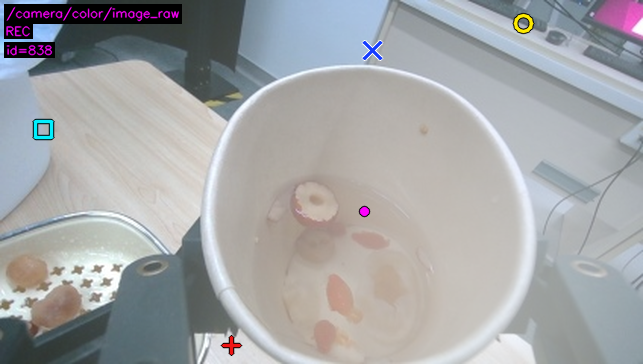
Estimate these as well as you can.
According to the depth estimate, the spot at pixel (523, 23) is 128 cm from the camera.
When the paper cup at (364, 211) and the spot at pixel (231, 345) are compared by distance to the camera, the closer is the paper cup at (364, 211).
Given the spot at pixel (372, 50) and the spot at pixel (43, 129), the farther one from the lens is the spot at pixel (372, 50).
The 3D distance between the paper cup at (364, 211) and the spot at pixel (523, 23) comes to 152 cm.
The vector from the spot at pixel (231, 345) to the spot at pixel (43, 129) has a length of 31 cm.
